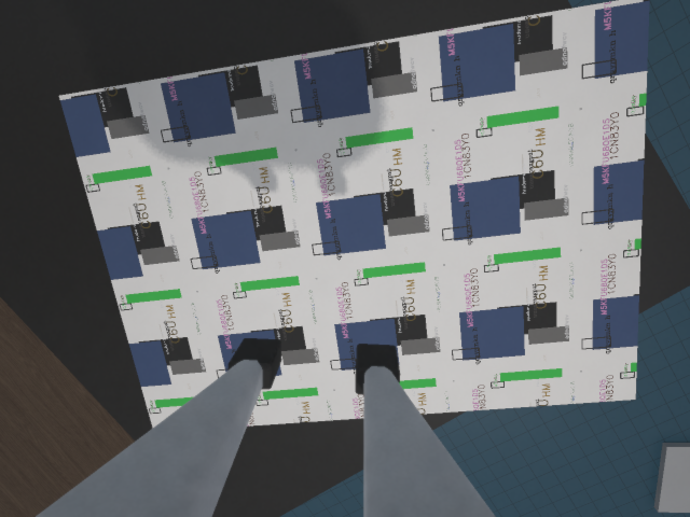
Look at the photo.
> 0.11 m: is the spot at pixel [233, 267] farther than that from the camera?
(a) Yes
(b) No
a
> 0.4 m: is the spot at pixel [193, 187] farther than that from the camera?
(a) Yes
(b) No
b
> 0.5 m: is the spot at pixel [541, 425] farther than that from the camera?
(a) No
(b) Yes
a
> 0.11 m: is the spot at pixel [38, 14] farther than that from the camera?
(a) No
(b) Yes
b
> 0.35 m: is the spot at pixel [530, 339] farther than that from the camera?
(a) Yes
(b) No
b
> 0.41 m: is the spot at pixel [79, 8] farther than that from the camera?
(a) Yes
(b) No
b
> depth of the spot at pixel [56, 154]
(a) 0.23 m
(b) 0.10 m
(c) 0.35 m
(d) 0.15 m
a
